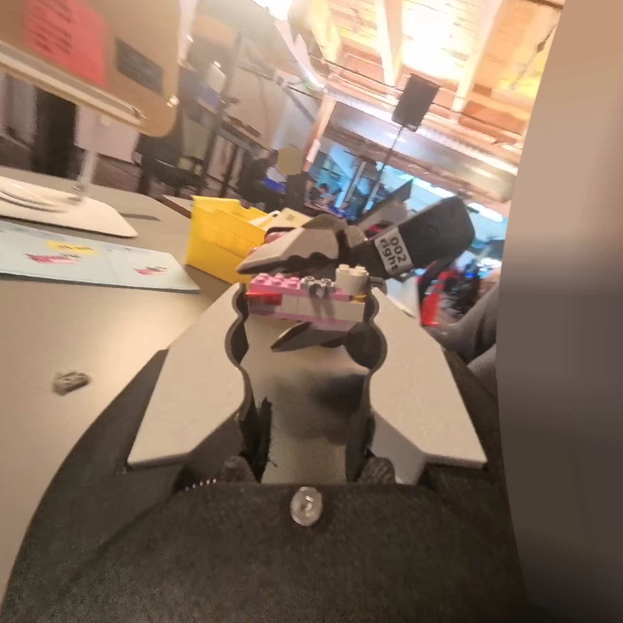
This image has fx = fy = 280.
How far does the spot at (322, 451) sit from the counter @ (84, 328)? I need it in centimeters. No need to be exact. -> 22 centimetres
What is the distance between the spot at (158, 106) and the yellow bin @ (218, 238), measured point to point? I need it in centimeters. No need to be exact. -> 25 centimetres
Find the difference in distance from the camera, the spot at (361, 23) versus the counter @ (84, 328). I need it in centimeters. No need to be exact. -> 433 centimetres
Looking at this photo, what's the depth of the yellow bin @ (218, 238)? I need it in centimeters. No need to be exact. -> 42 centimetres
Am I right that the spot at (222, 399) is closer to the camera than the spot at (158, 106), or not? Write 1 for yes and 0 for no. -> 1
